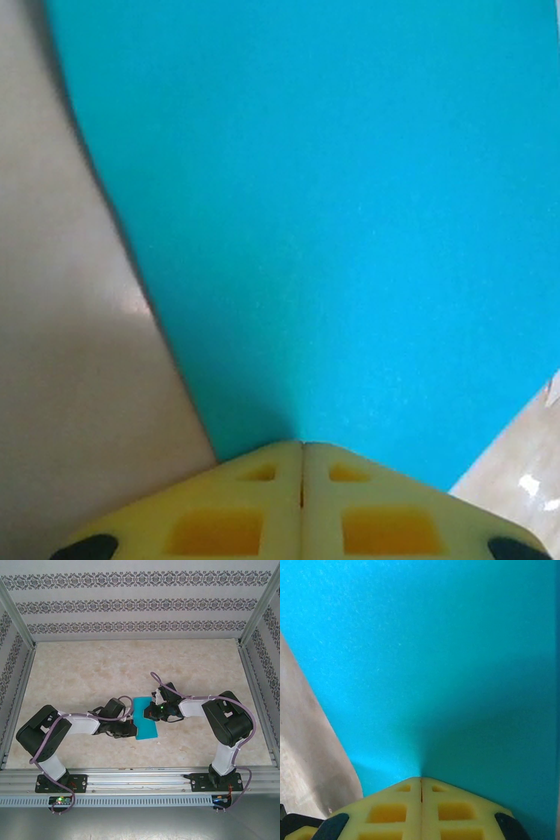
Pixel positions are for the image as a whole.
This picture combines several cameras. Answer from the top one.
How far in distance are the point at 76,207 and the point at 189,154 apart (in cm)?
1.5

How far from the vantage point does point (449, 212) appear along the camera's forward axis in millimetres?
107

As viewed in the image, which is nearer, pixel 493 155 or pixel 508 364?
pixel 493 155

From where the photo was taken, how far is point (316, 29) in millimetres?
76

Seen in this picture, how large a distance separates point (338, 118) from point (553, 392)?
0.384ft

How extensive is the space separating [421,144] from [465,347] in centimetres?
4.7

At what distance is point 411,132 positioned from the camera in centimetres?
9.4

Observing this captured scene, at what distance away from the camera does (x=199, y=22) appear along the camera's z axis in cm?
6.5

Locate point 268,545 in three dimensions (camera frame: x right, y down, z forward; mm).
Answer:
(-1, 28, 64)

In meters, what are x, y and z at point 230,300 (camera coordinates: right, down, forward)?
(-0.006, 0.003, 0.079)

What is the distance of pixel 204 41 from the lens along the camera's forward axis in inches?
2.62

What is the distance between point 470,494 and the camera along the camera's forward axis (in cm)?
14.3

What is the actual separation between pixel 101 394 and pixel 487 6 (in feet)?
0.28

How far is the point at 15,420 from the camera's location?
6.4 centimetres

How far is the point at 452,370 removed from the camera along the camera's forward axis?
0.395ft

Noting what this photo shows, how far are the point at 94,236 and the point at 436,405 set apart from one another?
0.08 meters

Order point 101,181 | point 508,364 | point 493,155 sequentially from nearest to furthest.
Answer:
1. point 101,181
2. point 493,155
3. point 508,364

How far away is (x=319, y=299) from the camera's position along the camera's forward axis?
9.0 cm

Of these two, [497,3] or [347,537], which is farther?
[497,3]

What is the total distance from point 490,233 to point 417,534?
6.6 centimetres

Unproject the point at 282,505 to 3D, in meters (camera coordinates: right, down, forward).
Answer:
(0.000, 0.027, 0.073)

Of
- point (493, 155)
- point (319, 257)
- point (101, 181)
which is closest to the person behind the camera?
point (101, 181)
